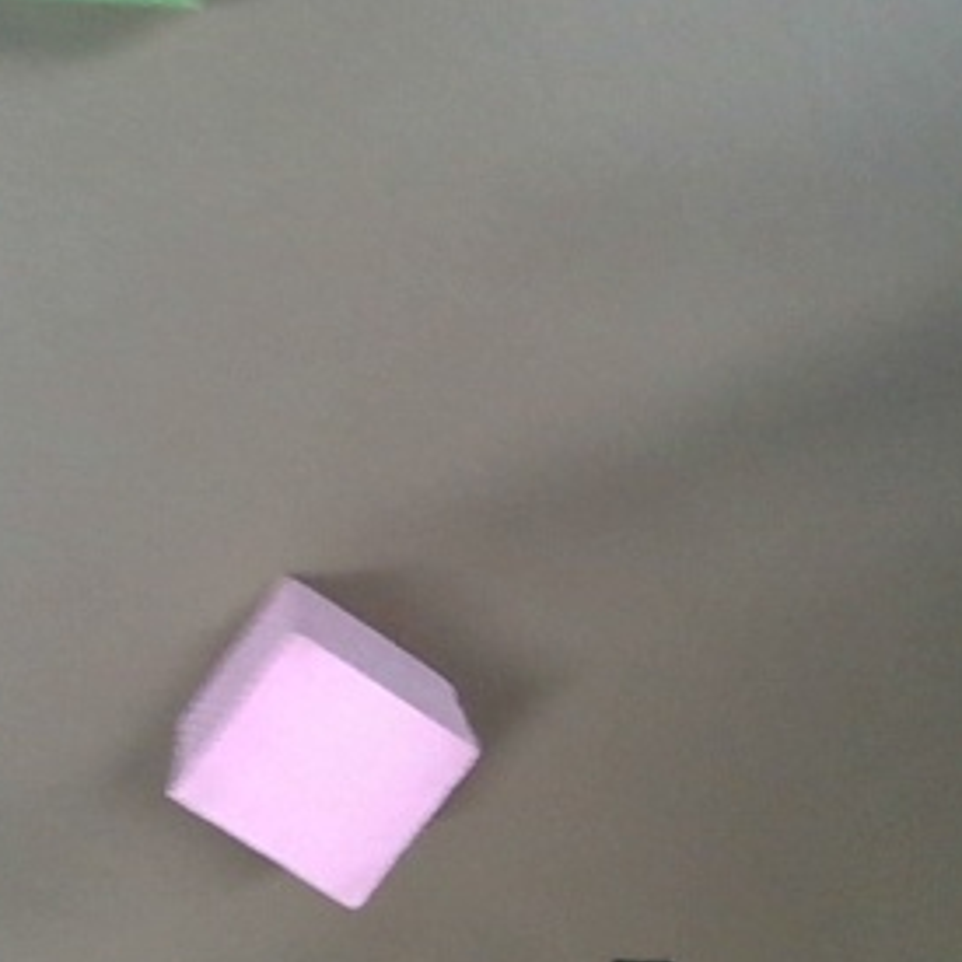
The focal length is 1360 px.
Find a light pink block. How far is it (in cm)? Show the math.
Location: (327, 743)
Opposite edges: (255, 848), (391, 645)
Size in the image = sqrt((391 - 255)**2 + (848 - 645)**2) = 244 px
True size ~ 7.2 cm
Depth = focal length * true size / size in the image = 1360 * 7.2 / 244 = 40.1 cm
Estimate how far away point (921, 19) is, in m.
0.393
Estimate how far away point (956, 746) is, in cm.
43.9
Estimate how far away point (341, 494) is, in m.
0.422
